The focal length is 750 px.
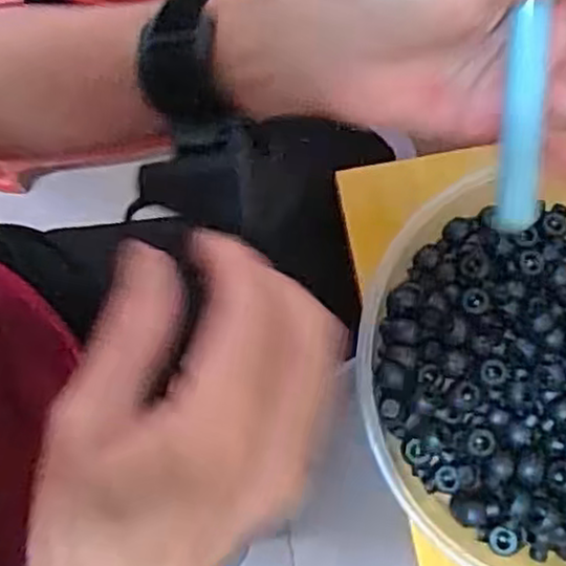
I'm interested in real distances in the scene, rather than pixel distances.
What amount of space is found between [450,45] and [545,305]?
0.200 m

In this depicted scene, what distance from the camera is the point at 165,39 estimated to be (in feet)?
0.955

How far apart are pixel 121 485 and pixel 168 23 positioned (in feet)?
0.570

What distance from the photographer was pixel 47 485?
22.0 cm

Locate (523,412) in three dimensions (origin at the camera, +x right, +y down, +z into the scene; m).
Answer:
(0.129, 0.069, 0.407)

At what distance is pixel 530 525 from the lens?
0.388m

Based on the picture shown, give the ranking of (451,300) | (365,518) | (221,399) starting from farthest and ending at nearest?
(365,518), (451,300), (221,399)

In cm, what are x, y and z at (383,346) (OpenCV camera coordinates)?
(5.4, 3.4, 40.8)

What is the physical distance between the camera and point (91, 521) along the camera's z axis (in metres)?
0.215

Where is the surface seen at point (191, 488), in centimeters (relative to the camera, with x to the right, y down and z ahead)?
(-2.5, 5.5, 20.7)

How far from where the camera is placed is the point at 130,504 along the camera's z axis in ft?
0.692

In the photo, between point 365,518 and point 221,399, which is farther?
point 365,518

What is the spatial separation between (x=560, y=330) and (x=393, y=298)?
0.091 metres

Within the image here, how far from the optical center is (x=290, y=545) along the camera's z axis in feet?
2.900

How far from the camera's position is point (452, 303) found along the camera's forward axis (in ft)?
1.339

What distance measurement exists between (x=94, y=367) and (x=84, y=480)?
0.031 m

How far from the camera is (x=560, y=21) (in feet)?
0.839

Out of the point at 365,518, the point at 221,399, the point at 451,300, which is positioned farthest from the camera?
the point at 365,518

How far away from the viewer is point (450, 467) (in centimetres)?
40.8

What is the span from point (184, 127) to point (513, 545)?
26.8 centimetres

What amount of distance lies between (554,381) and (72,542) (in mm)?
279

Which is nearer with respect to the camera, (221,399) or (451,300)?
(221,399)
